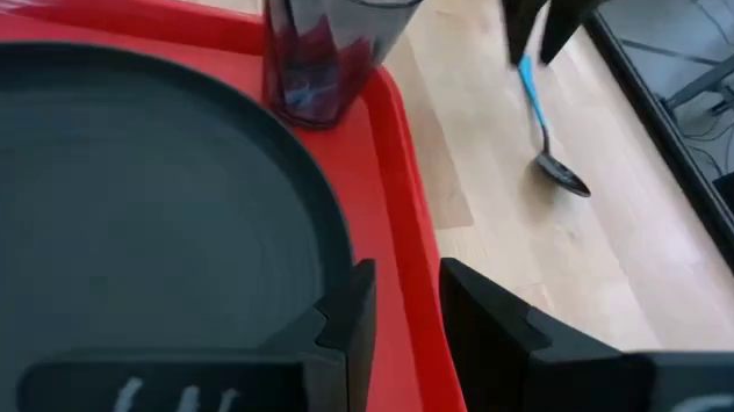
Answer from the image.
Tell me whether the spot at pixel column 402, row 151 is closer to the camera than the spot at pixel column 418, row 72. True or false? True.
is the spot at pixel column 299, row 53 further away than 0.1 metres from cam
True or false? True.
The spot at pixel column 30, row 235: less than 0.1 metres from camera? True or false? False.
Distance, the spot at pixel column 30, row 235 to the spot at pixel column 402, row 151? Straight line: 0.209 metres.
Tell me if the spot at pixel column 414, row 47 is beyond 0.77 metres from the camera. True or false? False.
